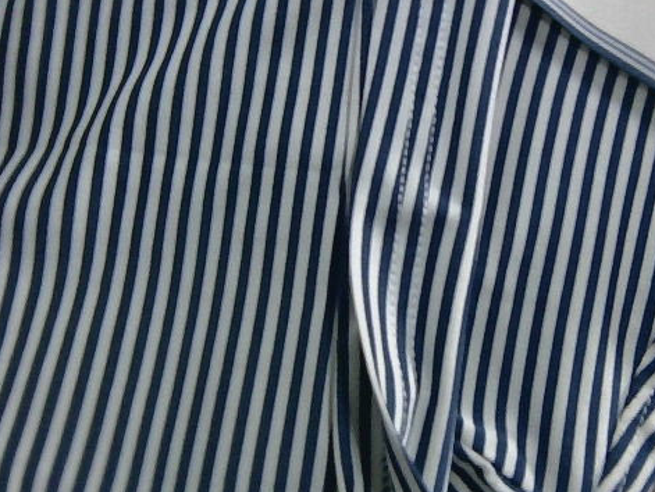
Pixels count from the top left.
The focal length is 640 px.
### How far apart, point to point, are the surface at (565,53) and the surface at (231,116)? Give it in inches.
About 3.7 inches, straight-line.

### I want to know how far the surface at (342,150) is from the camera. Give it in inches.
Maybe 6.9 inches.

### Give the depth of the surface at (495,313) relative to the camera. Give it in inches.
I'd say 6.7 inches.

### Range to the surface at (291,328)? Give it in inches.
Depth: 6.8 inches.

### depth of the surface at (47,288)
Give it in inches.
7.2 inches or so.

